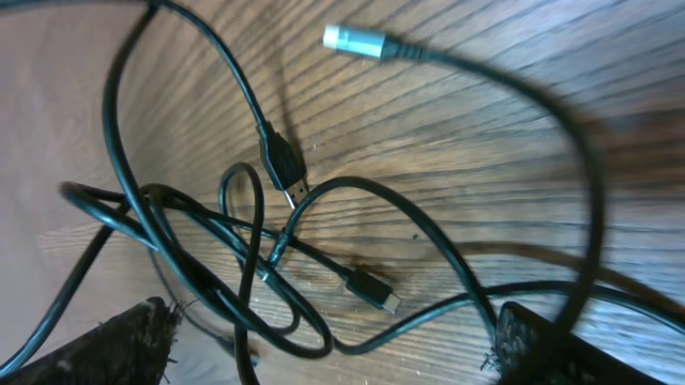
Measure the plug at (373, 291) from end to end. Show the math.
True span ≈ 2.9 cm
Edges: (348, 276), (398, 306)
Span in the image = √((398 − 348)² + (306 − 276)²) = 58 px
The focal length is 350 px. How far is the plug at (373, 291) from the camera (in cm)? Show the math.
Distance from the camera = focal length × true span / span in the image = 350 × 2.9 / 58 = 17.5 cm
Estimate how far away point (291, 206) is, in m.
0.20
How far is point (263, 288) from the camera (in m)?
0.25
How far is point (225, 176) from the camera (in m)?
0.23
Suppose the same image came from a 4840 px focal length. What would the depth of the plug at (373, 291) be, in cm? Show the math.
Distance from the camera = focal length × true span / span in the image = 4840 × 2.9 / 58 = 242.0 cm
